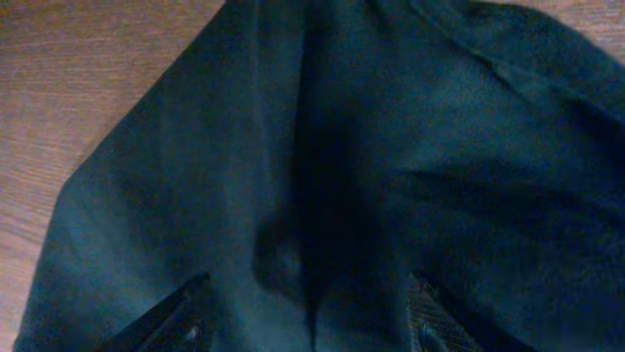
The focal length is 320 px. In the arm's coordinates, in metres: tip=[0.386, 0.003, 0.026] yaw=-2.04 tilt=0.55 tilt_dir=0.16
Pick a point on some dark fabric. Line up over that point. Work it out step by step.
Dark fabric: pixel (367, 141)
Going straight down, the gripper lands at: (336, 262)
Error right in the picture ≈ 0.011 m
Error up in the picture ≈ 0.046 m
Picture right, in the arm's axes = (cos(yaw), sin(yaw)) = (cos(-2.04), sin(-2.04)) = (-0.452, -0.892)
Picture up, in the arm's axes = (-sin(yaw), cos(yaw)) = (0.892, -0.452)
Move = error right × picture right + error up × picture up = 0.011 × (-0.452, -0.892) + 0.046 × (0.892, -0.452) = (0.036, -0.031) m
Goal = tip + move = (0.386, 0.003) + (0.036, -0.031) = (0.422, -0.028) m
Length of the move = √(0.036² + (-0.031)²) = 0.048 m
Lined up to begin with (within 0.02 m)? 0.048 ≥ 0.02, so no
